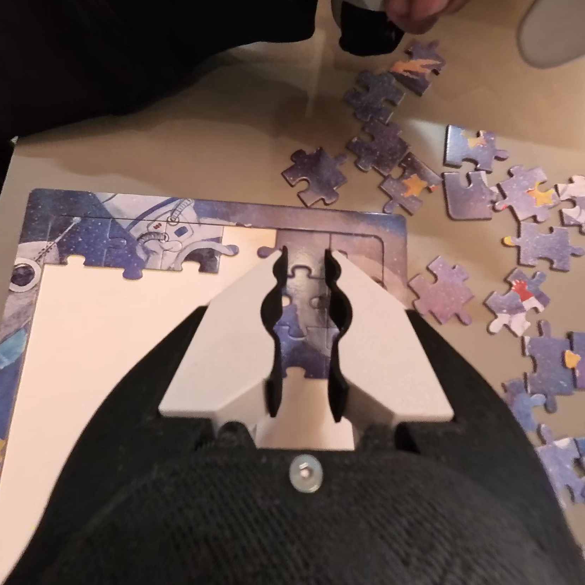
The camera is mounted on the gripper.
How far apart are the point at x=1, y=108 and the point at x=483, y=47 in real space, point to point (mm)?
291 mm
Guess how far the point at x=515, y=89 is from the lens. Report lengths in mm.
174 mm
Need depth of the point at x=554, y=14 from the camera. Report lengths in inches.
3.3 in
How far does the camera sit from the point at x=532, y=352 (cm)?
15.7 cm
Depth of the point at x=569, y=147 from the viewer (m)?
0.171 m
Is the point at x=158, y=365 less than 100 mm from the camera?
yes
